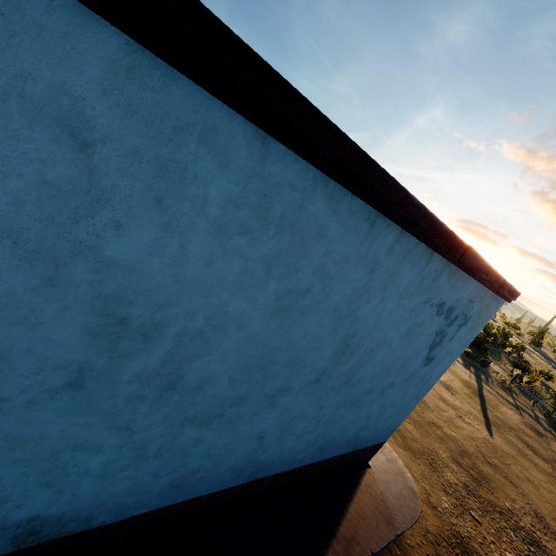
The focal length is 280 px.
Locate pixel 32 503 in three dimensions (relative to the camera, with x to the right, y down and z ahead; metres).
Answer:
(-2.00, 1.83, 2.26)

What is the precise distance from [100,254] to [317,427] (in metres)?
3.92

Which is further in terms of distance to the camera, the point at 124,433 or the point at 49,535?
the point at 49,535

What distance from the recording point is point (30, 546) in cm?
251

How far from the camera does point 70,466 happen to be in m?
2.26

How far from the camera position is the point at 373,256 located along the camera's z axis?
2732 mm

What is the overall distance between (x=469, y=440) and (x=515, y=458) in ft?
8.90

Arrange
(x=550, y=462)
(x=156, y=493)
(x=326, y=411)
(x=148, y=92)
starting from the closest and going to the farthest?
(x=148, y=92) < (x=156, y=493) < (x=326, y=411) < (x=550, y=462)

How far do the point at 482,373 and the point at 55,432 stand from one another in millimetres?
25656

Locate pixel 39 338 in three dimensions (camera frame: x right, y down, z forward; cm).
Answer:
(-140, 35, 163)

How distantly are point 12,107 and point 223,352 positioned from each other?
196 cm

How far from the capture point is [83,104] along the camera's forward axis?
4.00ft

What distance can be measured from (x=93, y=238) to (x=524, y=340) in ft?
301

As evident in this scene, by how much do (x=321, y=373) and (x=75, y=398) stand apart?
2.46 meters

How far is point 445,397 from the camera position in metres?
13.1

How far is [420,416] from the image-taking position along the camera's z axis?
1015 centimetres

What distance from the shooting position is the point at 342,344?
3312mm

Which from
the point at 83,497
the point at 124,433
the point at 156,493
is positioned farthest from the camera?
the point at 156,493

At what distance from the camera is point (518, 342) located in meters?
42.4

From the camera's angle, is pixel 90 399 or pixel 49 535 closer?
pixel 90 399

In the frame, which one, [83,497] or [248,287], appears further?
[83,497]

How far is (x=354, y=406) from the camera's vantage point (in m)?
4.46

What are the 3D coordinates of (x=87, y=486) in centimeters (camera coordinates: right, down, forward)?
(-169, 184, 246)
